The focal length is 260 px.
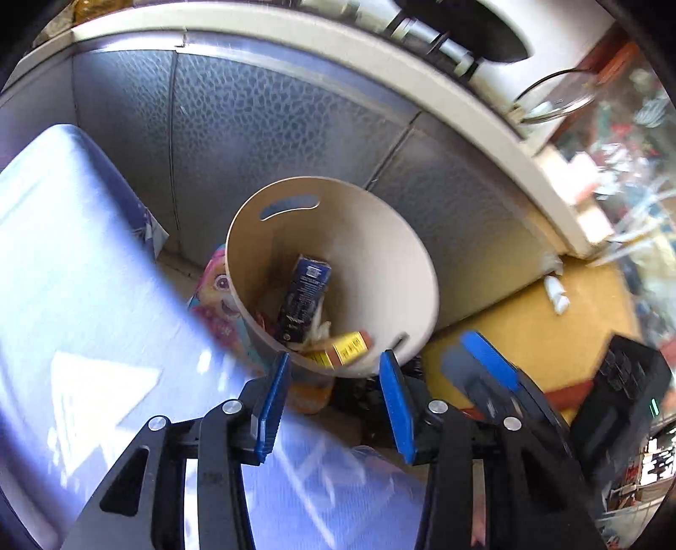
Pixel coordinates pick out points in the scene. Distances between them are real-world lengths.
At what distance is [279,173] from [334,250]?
0.516 feet

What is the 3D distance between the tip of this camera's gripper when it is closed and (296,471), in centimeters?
7.3

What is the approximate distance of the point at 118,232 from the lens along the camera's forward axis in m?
0.13

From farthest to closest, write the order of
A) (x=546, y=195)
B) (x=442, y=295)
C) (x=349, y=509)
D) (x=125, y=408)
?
(x=442, y=295) → (x=546, y=195) → (x=349, y=509) → (x=125, y=408)

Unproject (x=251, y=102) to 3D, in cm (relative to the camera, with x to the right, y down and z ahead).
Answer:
(-11.6, -26.4, 28.0)

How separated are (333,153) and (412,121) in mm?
121

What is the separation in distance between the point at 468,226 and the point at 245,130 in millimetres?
376

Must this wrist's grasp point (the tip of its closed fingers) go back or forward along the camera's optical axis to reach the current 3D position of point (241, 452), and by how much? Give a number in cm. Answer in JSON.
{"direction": "back", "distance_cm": 6.8}

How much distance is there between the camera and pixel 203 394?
120mm

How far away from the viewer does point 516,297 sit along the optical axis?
474 millimetres

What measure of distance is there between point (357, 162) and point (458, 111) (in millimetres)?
160

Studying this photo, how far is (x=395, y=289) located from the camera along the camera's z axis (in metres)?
0.32

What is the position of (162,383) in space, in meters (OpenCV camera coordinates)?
(-0.094, 0.051, 0.113)

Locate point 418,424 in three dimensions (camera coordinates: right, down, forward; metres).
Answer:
(0.027, 0.042, 0.071)

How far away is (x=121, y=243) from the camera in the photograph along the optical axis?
128mm

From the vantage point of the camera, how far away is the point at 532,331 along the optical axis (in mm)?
415

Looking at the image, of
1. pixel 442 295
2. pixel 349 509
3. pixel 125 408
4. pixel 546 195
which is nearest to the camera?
pixel 125 408

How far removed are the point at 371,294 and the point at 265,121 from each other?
294 millimetres

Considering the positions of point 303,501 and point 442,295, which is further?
point 442,295

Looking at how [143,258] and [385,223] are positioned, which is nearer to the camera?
[143,258]

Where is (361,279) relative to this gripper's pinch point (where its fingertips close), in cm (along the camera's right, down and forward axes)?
(3.8, -5.1, 23.5)

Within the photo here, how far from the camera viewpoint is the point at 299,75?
0.24m

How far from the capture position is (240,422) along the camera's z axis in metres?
0.07

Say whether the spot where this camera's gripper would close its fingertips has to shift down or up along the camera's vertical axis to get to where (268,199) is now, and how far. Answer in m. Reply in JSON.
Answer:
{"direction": "up", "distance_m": 0.130}

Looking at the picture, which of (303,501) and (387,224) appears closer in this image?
(303,501)

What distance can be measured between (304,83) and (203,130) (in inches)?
7.56

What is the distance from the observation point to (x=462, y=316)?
1.828 ft
